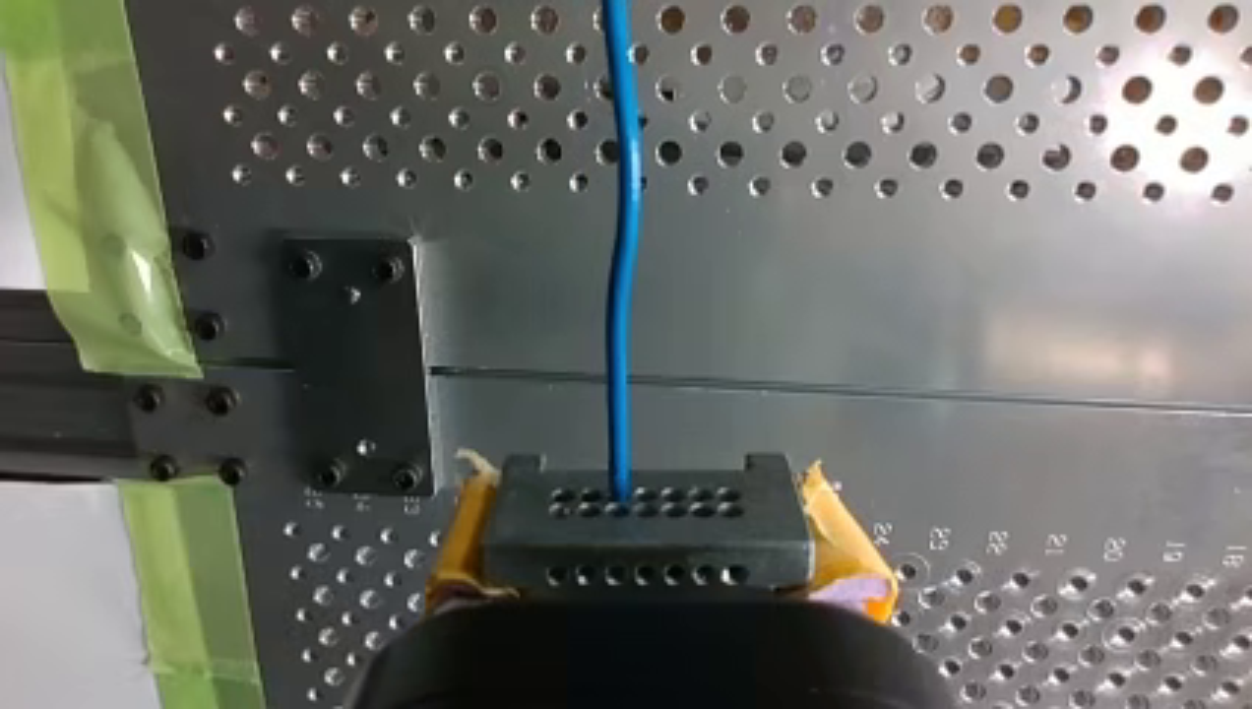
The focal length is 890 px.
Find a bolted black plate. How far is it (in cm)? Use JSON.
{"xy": [346, 279], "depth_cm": 31.6}
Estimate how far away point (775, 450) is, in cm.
32.0
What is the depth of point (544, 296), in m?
0.313
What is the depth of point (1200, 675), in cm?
32.8
